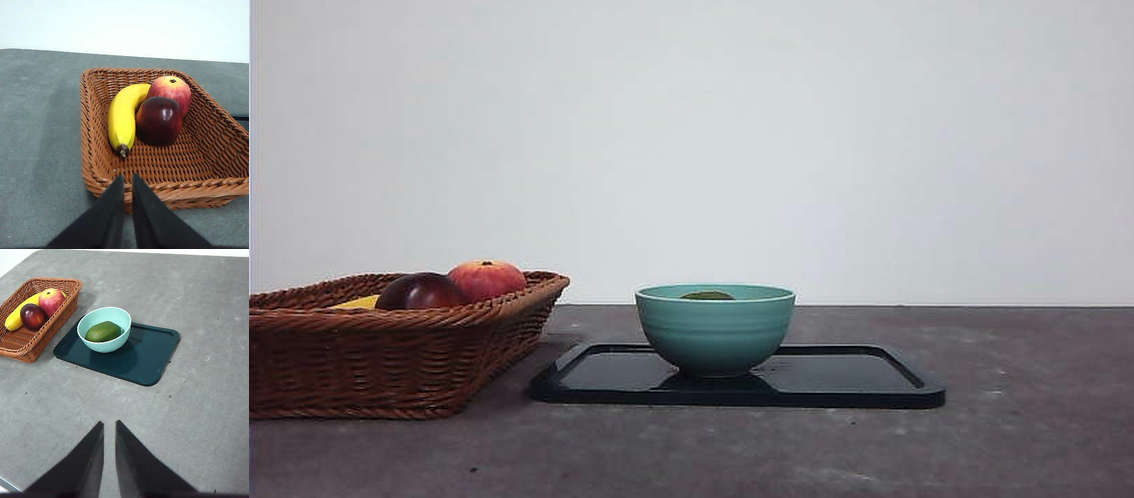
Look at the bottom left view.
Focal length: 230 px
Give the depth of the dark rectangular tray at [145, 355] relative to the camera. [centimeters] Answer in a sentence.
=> The distance between the lens and the dark rectangular tray at [145, 355] is 50.3cm.
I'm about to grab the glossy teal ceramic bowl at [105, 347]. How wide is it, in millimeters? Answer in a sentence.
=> The width of the glossy teal ceramic bowl at [105, 347] is 117mm.
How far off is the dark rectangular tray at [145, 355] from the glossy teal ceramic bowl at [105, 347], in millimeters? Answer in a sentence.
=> The straight-line distance between the glossy teal ceramic bowl at [105, 347] and the dark rectangular tray at [145, 355] is 89mm.
